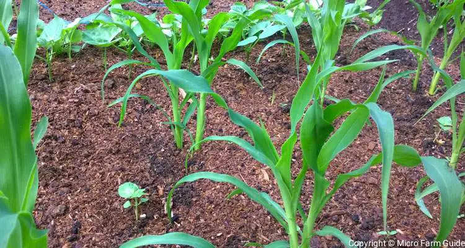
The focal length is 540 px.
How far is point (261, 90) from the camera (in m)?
1.381
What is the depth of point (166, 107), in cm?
129.6
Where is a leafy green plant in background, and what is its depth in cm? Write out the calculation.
Location: (57, 39)
Opposite edges: (48, 79), (76, 19)
Apparent span = √((76 − 48)² + (79 − 19)²) = 66 px
Physical span ≈ 16.3 cm
Depth = focal length × physical span ÷ apparent span = 540 × 16.3 ÷ 66 = 133.4 cm
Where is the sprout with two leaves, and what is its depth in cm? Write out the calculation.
Location: (132, 196)
Opposite edges: (125, 182), (138, 219)
Apparent span = √((138 − 125)² + (219 − 182)²) = 39 px
Physical span ≈ 7.5 cm
Depth = focal length × physical span ÷ apparent span = 540 × 7.5 ÷ 39 = 103.8 cm
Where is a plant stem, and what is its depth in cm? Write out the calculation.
Location: (177, 116)
Opposite edges: (173, 84), (179, 148)
Apparent span = √((179 − 173)² + (148 − 84)²) = 64 px
Physical span ≈ 13.6 cm
Depth = focal length × physical span ÷ apparent span = 540 × 13.6 ÷ 64 = 114.8 cm
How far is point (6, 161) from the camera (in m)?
0.760
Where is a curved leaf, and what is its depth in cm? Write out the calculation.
Location: (245, 69)
Opposite edges: (231, 58), (263, 86)
Apparent span = √((263 − 231)² + (86 − 58)²) = 43 px
Physical span ≈ 8.7 cm
Depth = focal length × physical span ÷ apparent span = 540 × 8.7 ÷ 43 = 109.3 cm
